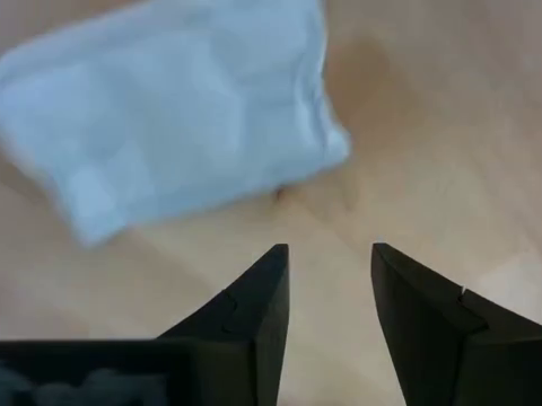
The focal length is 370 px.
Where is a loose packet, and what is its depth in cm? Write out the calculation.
Location: (159, 107)
Endpoints: (10, 156), (323, 60)
Apparent size = sqrt((323 - 10)^2 + (156 - 60)^2) = 327 px
True size: about 9.0 cm
Depth = focal length * true size / apparent size = 370 * 9.0 / 327 = 10.2 cm
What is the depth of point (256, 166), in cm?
11.1
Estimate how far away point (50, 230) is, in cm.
11.4
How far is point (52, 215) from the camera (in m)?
0.112
